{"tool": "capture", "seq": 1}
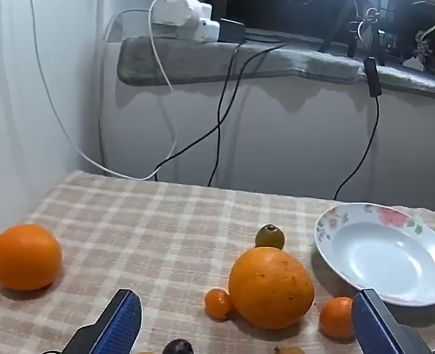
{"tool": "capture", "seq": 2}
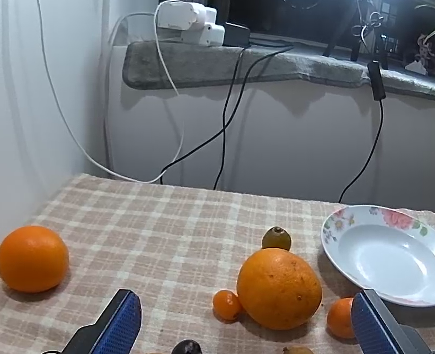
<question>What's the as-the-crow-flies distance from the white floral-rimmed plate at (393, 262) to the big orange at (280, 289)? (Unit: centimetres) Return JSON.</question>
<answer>{"result_cm": 18.1}</answer>
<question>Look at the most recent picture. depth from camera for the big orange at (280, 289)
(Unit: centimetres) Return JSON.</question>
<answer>{"result_cm": 23.6}</answer>
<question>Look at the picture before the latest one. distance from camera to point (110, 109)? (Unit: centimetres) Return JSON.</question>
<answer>{"result_cm": 59.5}</answer>
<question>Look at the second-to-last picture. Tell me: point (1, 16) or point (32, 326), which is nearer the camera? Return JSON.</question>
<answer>{"result": "point (32, 326)"}</answer>
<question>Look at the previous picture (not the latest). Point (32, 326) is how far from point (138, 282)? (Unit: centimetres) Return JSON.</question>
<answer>{"result_cm": 11.4}</answer>
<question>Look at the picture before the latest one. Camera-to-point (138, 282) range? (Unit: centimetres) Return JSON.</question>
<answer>{"result_cm": 29.8}</answer>
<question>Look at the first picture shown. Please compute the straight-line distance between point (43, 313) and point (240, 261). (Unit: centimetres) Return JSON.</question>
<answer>{"result_cm": 18.8}</answer>
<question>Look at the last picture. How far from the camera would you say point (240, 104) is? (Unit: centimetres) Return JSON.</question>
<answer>{"result_cm": 56.8}</answer>
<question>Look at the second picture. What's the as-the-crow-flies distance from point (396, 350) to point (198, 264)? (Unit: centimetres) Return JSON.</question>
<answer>{"result_cm": 27.5}</answer>
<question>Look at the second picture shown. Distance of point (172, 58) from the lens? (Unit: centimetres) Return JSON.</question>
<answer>{"result_cm": 53.7}</answer>
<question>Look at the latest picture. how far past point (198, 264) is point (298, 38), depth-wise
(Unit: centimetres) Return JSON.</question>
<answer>{"result_cm": 90.9}</answer>
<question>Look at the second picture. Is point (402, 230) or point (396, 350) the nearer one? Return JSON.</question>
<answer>{"result": "point (396, 350)"}</answer>
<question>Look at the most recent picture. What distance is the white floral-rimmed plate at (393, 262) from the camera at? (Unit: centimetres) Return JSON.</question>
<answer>{"result_cm": 32.8}</answer>
